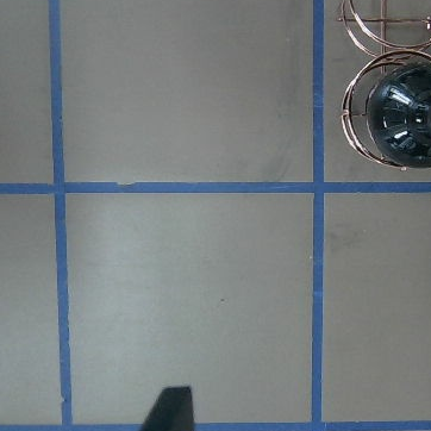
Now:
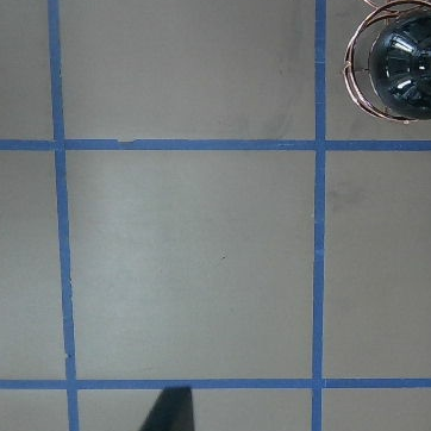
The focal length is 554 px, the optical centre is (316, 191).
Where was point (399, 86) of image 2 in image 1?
[396, 136]
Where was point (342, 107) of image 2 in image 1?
[340, 150]
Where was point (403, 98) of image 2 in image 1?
[399, 147]
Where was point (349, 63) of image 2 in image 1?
[347, 111]
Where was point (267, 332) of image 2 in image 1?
[265, 375]
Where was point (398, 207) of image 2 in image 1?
[396, 249]
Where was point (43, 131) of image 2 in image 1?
[43, 175]
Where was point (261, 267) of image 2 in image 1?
[259, 309]
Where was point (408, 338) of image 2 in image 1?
[408, 380]
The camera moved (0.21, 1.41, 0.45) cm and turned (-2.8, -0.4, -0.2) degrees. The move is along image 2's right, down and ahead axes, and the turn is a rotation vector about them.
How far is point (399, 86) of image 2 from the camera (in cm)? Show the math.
Same point in image 1: (396, 136)
Lens distortion: small
Corrected for the turn = (396, 136) rotated by (2.8, 0.4, 0.2) degrees = (401, 109)
Parallax in y = 109 - 86 = 23 px
Pixels from centre = 109 - 191 = -82 px
Depth = (focal length · move down - pixels from centre · move ahead) / parallax = (554 · 1.41 - (-82) · 0.45) / 23 = (781.14 - (-36.9)) / 23 = 818.04 / 23 = 35.6 cm
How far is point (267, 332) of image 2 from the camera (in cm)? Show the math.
Same point in image 1: (265, 375)
Lens distortion: small
Corrected for the turn = (265, 375) rotated by (2.8, 0.4, 0.2) degrees = (269, 345)
Parallax in y = 345 - 332 = 13 px
Pixels from centre = 345 - 191 = 154 px
Depth = (focal length · move down - pixels from centre · move ahead) / parallax = (554 · 1.41 - 154 · 0.45) / 13 = (781.14 - 69.3) / 13 = 711.84 / 13 = 54.8 cm
